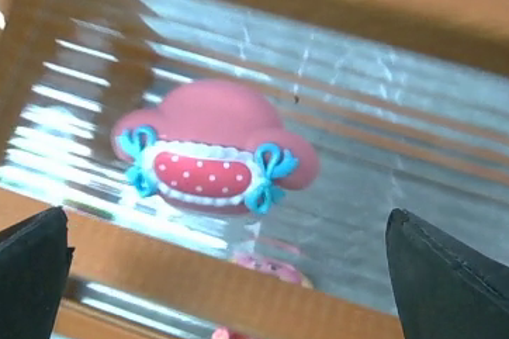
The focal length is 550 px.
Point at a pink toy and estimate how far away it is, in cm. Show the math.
Location: (214, 151)
Endpoints: (141, 193), (280, 118)
Size in the image = √((280 - 141)² + (193 - 118)²) = 158 px
Physical size ≈ 4.4 cm
Distance from the camera = focal length · physical size / size in the image = 550 · 4.4 / 158 = 15.3 cm
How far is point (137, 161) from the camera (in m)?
0.148
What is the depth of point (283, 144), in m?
0.145
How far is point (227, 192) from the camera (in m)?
0.144
